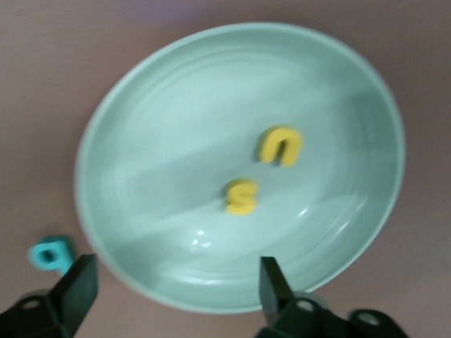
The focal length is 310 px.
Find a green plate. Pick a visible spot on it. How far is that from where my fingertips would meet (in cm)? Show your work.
Where the fingertips would meet: pixel (180, 265), depth ≈ 16.4 cm
Green plate: pixel (239, 164), depth ≈ 20.5 cm
Ahead = object depth - fingertip depth = 20.5 - 16.4 = 4.1 cm
Right of the fingertips ≈ 3.6 cm
Down from the fingertips ≈ -5.2 cm
Total distance = √(ahead² + right² + down²) = √(4.1² + 3.6² + (-5.2)²) = 7.5 cm
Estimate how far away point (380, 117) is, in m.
0.180
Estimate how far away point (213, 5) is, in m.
0.168
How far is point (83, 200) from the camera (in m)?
0.179
